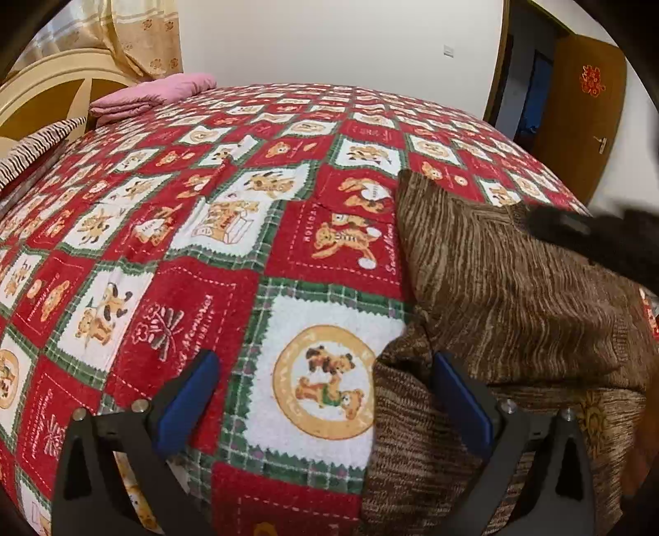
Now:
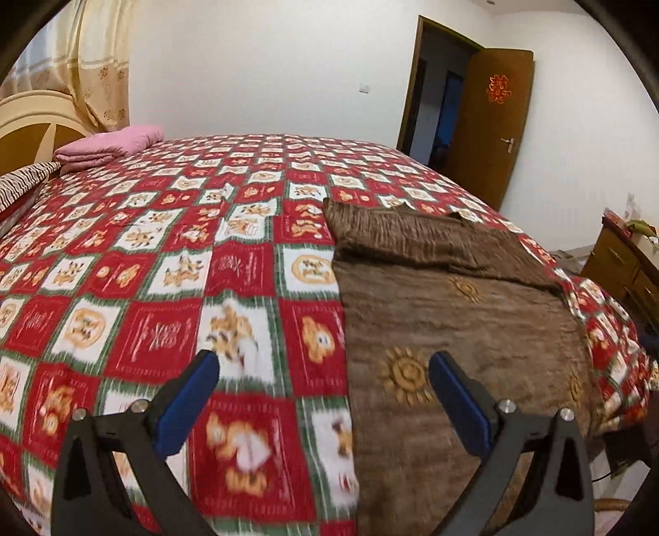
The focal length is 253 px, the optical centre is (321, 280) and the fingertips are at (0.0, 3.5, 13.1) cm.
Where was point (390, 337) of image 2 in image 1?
out of view
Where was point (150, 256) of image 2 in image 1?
[88, 264]
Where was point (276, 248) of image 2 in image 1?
[265, 290]
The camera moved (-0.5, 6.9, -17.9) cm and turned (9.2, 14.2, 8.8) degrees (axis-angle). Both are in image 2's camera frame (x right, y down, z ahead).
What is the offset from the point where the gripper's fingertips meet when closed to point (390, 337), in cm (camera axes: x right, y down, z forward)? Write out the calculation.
Match in image 1: out of view, so can't triangulate
Depth ≈ 20.8 cm
Right of the camera ≈ 5.9 cm
Down from the camera ≈ 4.9 cm
Offset = (right, down, depth) - fingertips = (5.9, 4.9, 20.8) - (0.0, 3.5, 13.1) = (5.9, 1.4, 7.7) cm
If I closed now, would that point be between the fingertips? no
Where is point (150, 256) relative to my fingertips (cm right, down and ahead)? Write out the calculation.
Match in image 1: (88, 264)
Lens distortion: too large to triangulate
Depth ≈ 26.4 cm
Right of the camera ≈ -21.5 cm
Down from the camera ≈ -3.1 cm
Offset = (right, down, depth) - fingertips = (-21.5, -3.1, 26.4) - (0.0, 3.5, 13.1) = (-21.5, -6.6, 13.3) cm
If I closed now, would that point be between the fingertips? no
